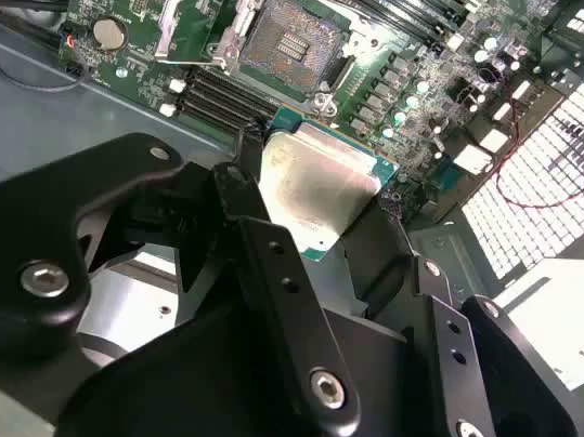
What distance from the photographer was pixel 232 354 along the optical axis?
0.073 metres

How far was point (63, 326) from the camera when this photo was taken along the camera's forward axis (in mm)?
60

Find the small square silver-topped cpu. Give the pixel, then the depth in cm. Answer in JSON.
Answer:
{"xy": [322, 186], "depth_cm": 14.2}

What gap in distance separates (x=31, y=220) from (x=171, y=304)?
377 millimetres

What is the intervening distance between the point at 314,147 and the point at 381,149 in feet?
0.683

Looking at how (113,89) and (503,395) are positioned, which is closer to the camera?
(503,395)

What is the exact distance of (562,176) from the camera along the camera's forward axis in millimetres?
250

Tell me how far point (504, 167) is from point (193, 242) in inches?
10.24

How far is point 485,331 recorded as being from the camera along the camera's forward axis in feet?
0.357

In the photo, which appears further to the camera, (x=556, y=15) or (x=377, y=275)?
(x=556, y=15)

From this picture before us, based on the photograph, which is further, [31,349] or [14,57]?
[14,57]

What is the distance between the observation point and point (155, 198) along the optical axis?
10.1 cm

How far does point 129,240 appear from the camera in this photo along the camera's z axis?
0.102 m

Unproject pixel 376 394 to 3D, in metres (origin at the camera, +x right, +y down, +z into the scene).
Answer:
(0.015, 0.032, 0.079)

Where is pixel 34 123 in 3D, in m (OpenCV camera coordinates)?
(-0.153, -0.056, 0.248)

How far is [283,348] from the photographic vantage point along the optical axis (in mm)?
68

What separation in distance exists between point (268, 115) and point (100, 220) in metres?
0.243

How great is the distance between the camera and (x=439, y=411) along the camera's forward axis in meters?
0.073
